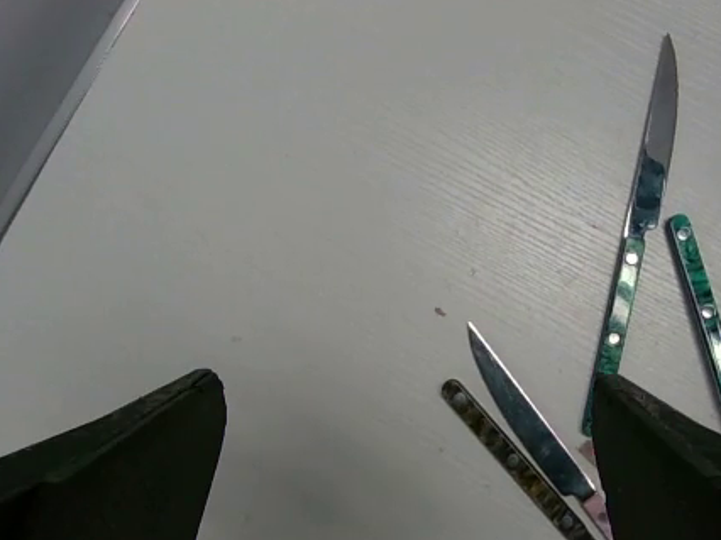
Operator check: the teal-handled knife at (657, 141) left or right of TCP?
I'm going with right.
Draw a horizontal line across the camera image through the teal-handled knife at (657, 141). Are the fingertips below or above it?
The fingertips appear below the teal-handled knife at (657, 141) in the camera image.
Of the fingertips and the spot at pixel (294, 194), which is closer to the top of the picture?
The spot at pixel (294, 194) is closer to the top edge than the fingertips.
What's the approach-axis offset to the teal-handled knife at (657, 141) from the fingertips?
I'd say 0.237 metres.
